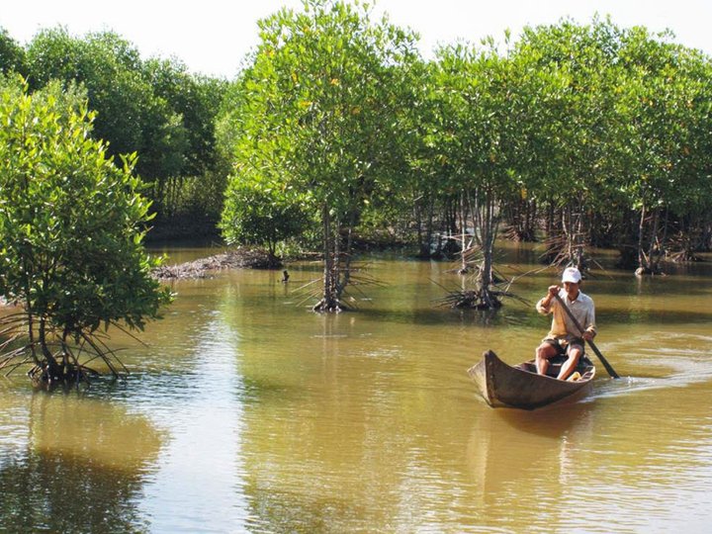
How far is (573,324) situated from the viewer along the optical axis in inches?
640

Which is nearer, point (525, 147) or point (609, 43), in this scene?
point (525, 147)

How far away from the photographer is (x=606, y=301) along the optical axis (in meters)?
30.7

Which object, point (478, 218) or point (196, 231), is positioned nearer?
point (478, 218)

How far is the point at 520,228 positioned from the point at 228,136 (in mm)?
17660

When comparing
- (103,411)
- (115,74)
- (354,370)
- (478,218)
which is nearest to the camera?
(103,411)

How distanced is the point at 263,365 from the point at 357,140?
734cm

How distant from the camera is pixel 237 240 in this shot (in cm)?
3672

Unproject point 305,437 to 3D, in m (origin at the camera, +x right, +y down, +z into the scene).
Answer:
(-0.71, 2.37, 13.84)

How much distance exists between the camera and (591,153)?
114 ft

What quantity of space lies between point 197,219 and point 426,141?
3812 centimetres

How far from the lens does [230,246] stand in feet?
159

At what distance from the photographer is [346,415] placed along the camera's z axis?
15.2 meters

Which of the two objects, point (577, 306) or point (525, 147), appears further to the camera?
point (525, 147)

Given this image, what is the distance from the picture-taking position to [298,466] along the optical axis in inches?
489

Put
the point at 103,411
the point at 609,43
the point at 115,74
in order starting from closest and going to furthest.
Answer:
1. the point at 103,411
2. the point at 609,43
3. the point at 115,74

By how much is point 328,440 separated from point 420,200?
25038 millimetres

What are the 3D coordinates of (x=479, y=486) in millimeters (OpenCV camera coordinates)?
(1454, 2588, 11750)

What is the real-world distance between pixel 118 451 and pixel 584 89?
27119 millimetres

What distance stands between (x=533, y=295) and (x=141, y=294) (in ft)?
59.6

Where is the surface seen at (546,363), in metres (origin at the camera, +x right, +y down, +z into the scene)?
(3.09, 1.56, 16.14)

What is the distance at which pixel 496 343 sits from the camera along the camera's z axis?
874 inches

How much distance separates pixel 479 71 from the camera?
25.6 m
